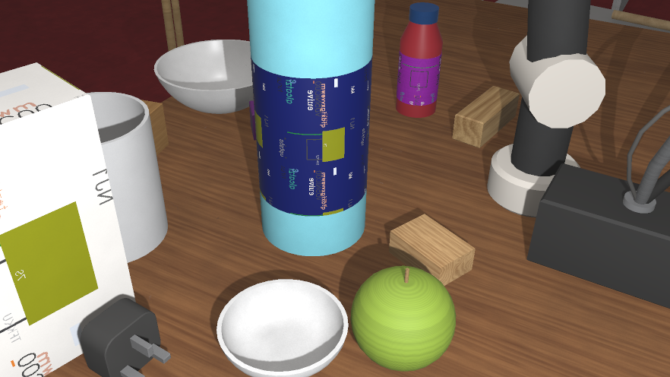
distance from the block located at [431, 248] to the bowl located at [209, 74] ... 398 mm.
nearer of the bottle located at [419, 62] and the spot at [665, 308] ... The spot at [665, 308].
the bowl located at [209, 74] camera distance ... 783 mm.
